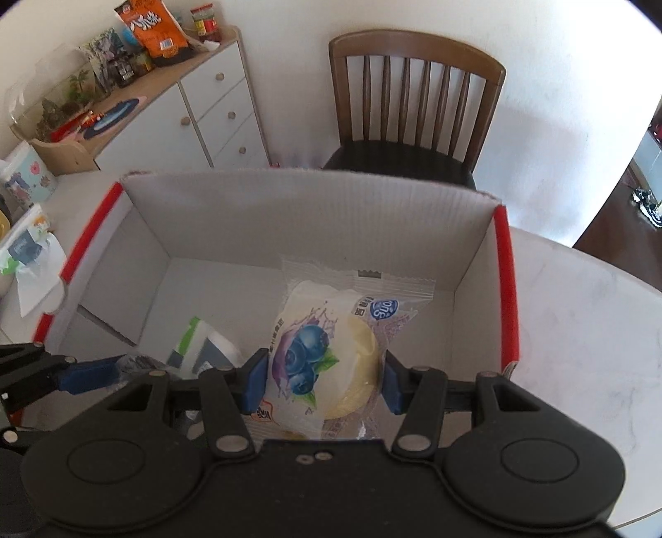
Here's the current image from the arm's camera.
I want to know how far the point at <142, 51> is from the point at <541, 231>. Measure in inches.
58.5 in
Quick one: the point at <440, 250> or the point at <83, 389>, which is farther out from the camera?
the point at <440, 250>
how about the point at <541, 231>, is it farther than 20 in from the camera
yes
Where along the depth axis is the point at <142, 51>, counting from the camera? Measure in inches.
21.6 in
How far off is the point at <353, 71> from whoever took this picture? Measure in inches.
27.3 in
Where along the depth axis is the point at <221, 383>, counting from the camera? Measure in inches.
3.3 in
